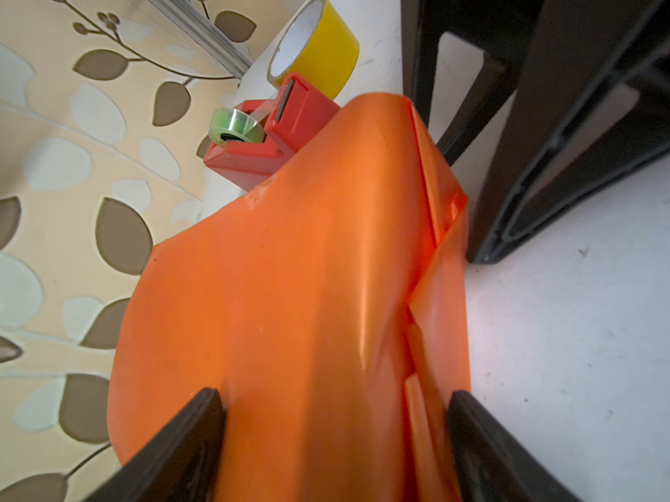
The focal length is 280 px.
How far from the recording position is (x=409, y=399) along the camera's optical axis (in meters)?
0.071

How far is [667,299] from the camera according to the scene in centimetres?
8.6

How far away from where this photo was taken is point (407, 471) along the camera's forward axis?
2.66 inches

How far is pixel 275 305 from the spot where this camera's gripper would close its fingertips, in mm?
39

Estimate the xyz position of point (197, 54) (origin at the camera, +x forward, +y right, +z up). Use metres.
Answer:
(0.594, -0.290, 0.390)

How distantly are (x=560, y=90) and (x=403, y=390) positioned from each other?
0.246 feet

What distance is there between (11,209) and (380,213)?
0.507m

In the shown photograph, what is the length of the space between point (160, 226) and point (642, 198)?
0.556 meters

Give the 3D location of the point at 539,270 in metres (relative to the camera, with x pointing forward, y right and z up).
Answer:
(0.112, 0.083, -0.007)

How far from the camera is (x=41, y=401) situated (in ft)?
1.129

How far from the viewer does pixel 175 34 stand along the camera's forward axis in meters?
0.566

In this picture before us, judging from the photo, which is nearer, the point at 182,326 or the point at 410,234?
the point at 410,234

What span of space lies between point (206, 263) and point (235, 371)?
3.05 inches

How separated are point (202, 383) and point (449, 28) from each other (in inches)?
6.50

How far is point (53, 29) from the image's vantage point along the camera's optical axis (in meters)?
0.425

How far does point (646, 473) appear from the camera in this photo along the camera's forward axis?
0.078 metres

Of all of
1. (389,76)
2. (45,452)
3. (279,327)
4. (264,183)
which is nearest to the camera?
(279,327)

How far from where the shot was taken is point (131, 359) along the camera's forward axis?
184mm

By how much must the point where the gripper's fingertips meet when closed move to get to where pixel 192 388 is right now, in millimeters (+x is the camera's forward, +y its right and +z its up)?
(25, -61, -4)

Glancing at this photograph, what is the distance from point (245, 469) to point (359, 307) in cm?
5.5

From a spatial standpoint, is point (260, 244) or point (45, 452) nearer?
point (260, 244)

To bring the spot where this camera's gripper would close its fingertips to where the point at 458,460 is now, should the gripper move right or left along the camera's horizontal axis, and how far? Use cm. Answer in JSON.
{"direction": "right", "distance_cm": 3.7}

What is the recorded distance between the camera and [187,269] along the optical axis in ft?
0.575

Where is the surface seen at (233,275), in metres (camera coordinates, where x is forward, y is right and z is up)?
(0.130, -0.047, -0.011)

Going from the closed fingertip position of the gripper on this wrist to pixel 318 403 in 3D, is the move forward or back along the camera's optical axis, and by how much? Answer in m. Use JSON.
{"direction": "back", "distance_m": 0.024}

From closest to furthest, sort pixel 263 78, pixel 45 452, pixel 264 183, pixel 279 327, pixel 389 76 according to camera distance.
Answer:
pixel 279 327 < pixel 264 183 < pixel 389 76 < pixel 45 452 < pixel 263 78

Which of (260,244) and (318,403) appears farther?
(260,244)
